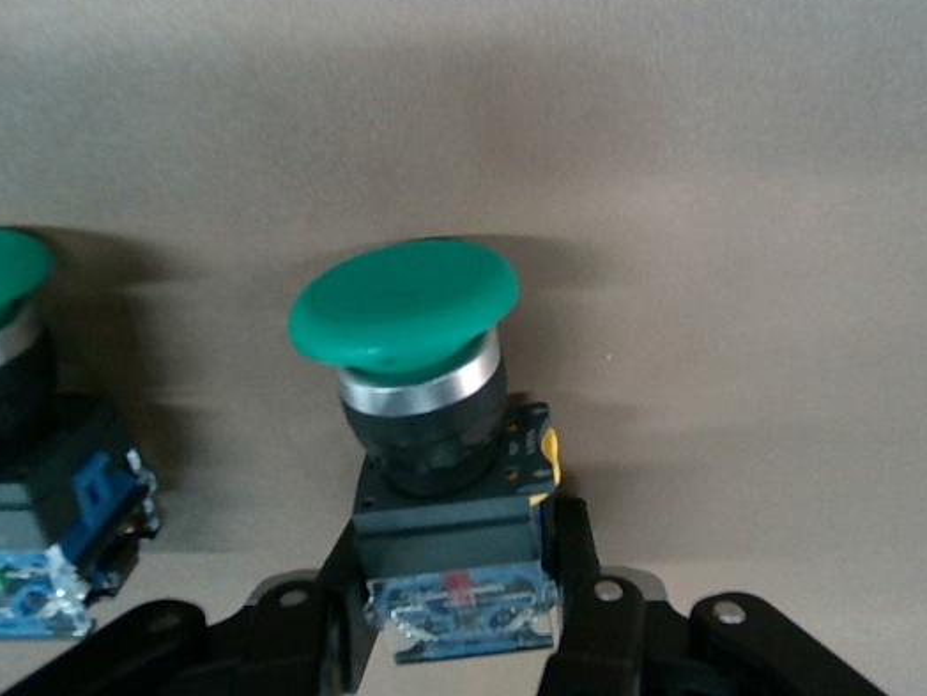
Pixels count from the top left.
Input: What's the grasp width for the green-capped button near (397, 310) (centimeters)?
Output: About 3.8 cm, judging by the image.
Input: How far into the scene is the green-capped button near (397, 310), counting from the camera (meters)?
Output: Looks like 0.113 m.
